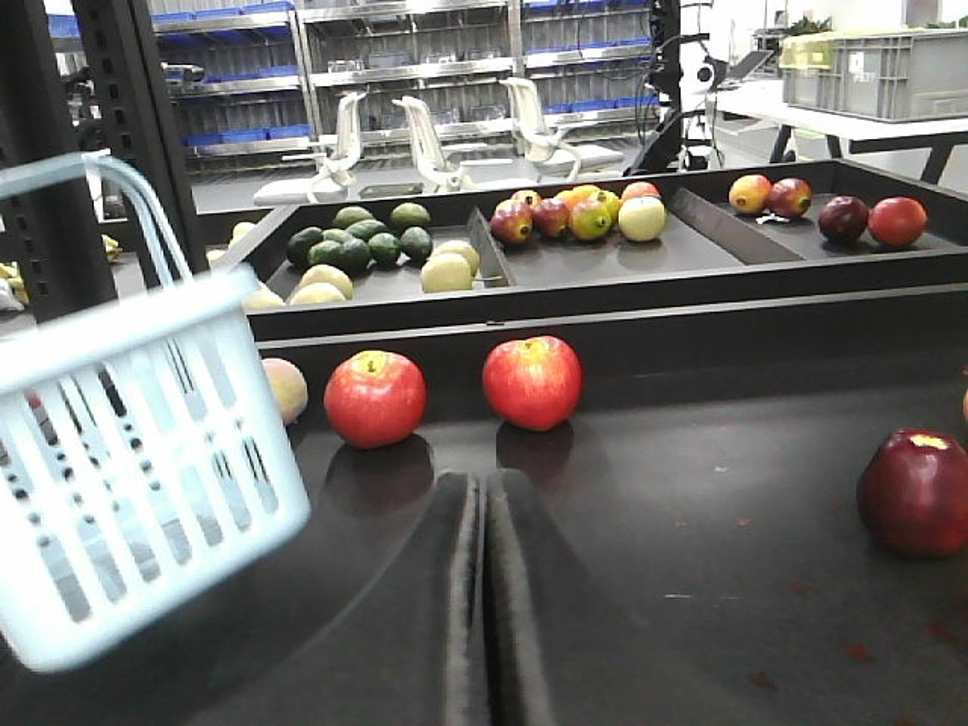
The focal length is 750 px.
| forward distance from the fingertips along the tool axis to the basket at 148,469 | 25.7 cm |
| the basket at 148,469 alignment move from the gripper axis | Left: 17.5 cm, down: 14.1 cm |
